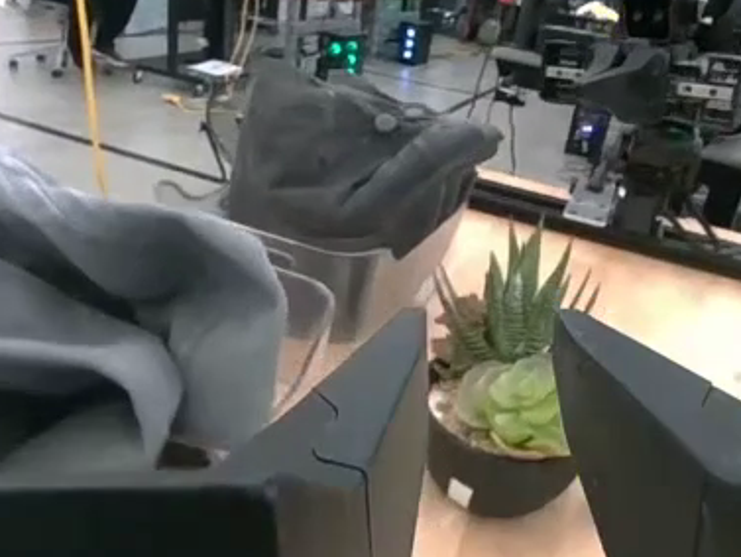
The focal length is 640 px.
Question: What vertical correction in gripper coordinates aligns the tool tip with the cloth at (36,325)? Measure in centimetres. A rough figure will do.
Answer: down by 3 centimetres

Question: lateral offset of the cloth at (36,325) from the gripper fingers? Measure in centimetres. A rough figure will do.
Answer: left by 12 centimetres

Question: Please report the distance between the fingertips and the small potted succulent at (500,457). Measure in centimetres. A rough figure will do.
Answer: 22 centimetres

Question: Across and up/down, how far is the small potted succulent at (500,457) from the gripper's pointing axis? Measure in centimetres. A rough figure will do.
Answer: right by 3 centimetres, down by 16 centimetres

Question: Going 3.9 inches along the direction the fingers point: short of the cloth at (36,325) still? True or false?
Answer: false

